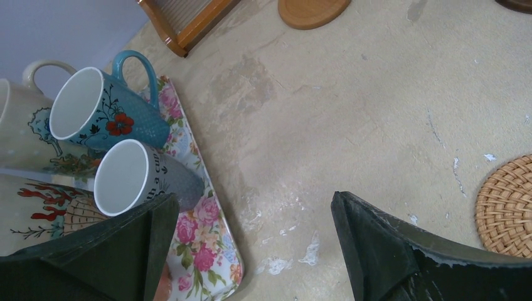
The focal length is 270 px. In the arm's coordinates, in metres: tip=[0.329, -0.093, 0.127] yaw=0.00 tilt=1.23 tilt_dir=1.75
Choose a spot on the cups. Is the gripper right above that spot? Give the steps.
Cups: pixel (135, 179)
Where the gripper would land: (317, 219)
Gap right in the picture ≈ -0.167 m
Gap up in the picture ≈ 0.041 m
Picture right, in the arm's axes = (cos(yaw), sin(yaw)) = (cos(0.00), sin(0.00)) = (1.000, 0.000)
Picture up, in the arm's axes = (-sin(yaw), cos(yaw)) = (0.000, 1.000)
Move = gap right · picture right + gap up · picture up = -0.167 · (1.000, 0.000) + 0.041 · (0.000, 1.000) = (-0.167, 0.041) m
New position = tip + move = (0.329, -0.093) + (-0.167, 0.041) = (0.162, -0.052) m
Length of the move = √((-0.167)² + 0.041²) = 0.172 m
Lined up (within 0.02 m)? 0.172 ≥ 0.02, so no
